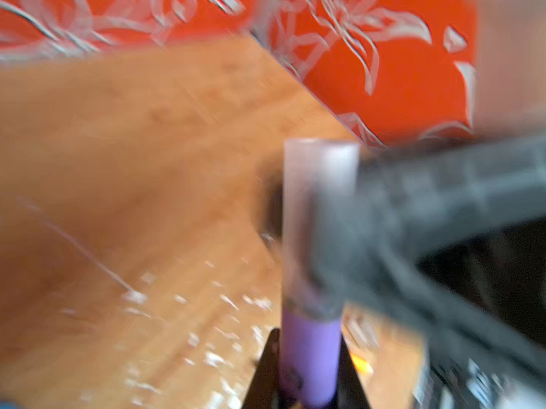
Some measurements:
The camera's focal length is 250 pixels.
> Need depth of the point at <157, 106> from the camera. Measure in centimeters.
From the viewpoint of this photo, the point at <157, 106> is 44.6 centimeters away.
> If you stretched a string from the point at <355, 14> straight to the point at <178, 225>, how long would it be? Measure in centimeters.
The segment joining the point at <355, 14> and the point at <178, 225> has a length of 57.6 centimeters.
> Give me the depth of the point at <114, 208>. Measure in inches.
From the lens, the point at <114, 208> is about 13.5 inches away.
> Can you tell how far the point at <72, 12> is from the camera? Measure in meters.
The distance from the camera to the point at <72, 12> is 0.439 meters.
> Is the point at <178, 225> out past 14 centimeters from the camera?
yes
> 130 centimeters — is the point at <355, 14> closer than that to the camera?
yes
